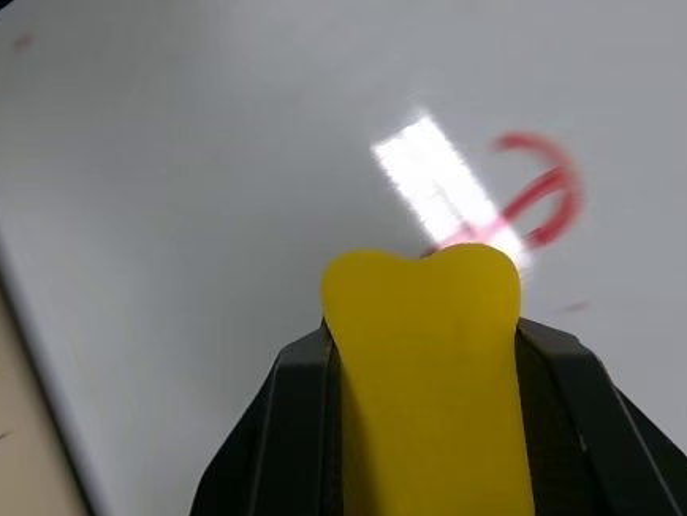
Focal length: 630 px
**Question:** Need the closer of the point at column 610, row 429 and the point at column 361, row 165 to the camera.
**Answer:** I'd say the point at column 610, row 429.

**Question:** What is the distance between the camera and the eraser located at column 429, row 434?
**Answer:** About 84 millimeters from the camera.

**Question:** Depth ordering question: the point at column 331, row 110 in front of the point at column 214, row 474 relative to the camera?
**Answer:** no

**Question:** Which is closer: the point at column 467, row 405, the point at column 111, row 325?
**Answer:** That's the point at column 467, row 405.

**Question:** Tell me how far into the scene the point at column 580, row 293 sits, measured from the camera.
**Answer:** 117 millimeters from the camera.

